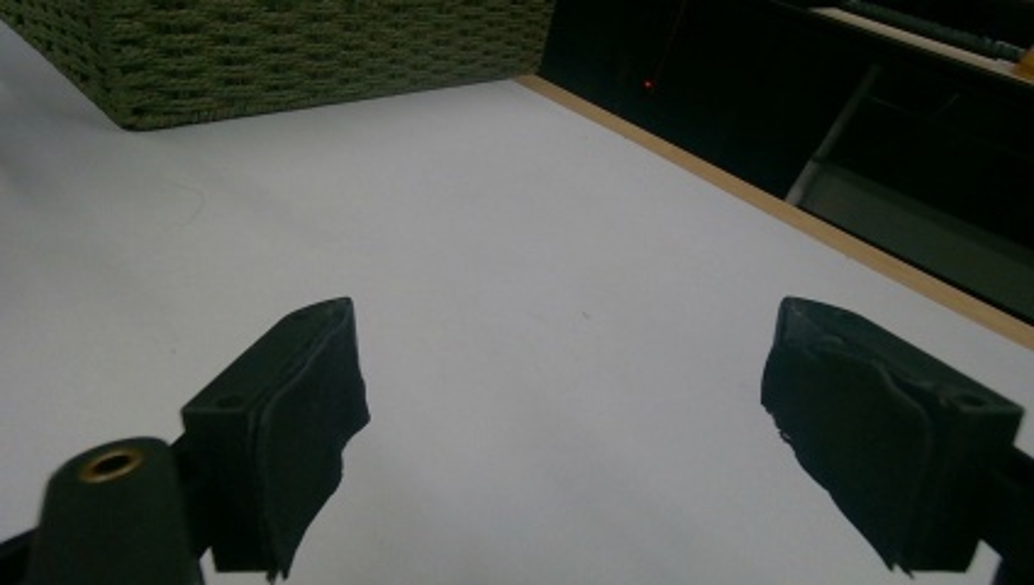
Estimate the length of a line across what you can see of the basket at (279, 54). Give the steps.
True size ≈ 37.4 cm
Edges: (54, 64), (537, 64)
Apparent size = 537 − 54 = 483 px
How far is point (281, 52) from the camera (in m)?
0.332
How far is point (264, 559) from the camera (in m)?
0.066
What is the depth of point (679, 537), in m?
0.179
